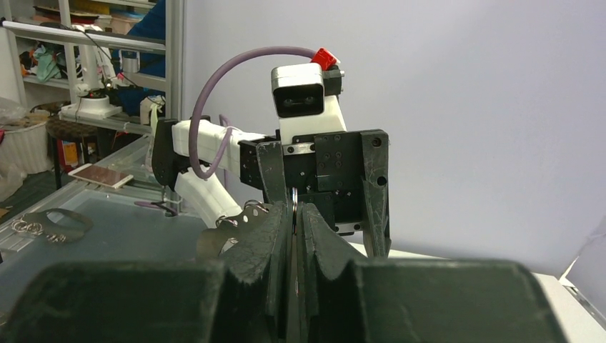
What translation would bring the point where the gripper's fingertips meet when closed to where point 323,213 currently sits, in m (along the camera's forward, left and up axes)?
(0.126, -0.023, -0.019)

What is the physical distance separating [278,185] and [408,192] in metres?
0.57

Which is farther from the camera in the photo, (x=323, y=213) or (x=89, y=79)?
(x=89, y=79)

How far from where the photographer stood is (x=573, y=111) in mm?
640

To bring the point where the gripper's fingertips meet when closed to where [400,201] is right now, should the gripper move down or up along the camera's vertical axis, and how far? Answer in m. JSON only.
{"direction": "down", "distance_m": 0.057}

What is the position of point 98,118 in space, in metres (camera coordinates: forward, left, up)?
(1.162, 0.766, 0.197)

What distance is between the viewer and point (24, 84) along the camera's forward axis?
2324 millimetres

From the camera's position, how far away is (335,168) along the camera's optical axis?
0.27 meters

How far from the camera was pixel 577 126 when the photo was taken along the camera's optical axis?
0.65 meters

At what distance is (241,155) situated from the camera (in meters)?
0.41

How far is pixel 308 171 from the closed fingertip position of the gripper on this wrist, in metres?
0.13

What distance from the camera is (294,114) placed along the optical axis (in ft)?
0.89

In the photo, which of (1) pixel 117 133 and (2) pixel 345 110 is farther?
(1) pixel 117 133

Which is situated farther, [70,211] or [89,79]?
[89,79]

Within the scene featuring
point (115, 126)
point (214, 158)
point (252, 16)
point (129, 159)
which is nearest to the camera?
point (214, 158)

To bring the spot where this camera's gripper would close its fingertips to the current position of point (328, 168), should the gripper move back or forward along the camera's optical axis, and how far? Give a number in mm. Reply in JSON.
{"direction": "forward", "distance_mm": 120}

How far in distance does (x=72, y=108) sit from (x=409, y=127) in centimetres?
123.4

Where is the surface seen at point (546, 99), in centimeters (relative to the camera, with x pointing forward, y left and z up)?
(63.4, -50.8, 14.8)

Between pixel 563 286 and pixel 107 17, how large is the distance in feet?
10.80

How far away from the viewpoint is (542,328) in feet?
0.10

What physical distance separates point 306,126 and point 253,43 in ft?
1.40

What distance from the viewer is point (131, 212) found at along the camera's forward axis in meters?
0.74

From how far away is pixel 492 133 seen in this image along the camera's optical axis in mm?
672

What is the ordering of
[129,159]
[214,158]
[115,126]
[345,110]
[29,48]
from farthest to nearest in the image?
[29,48], [115,126], [129,159], [345,110], [214,158]

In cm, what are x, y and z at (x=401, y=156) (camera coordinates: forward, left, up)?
(70.6, -23.0, 3.4)

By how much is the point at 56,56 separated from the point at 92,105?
170.1 cm

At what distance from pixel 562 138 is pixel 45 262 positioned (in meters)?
1.07
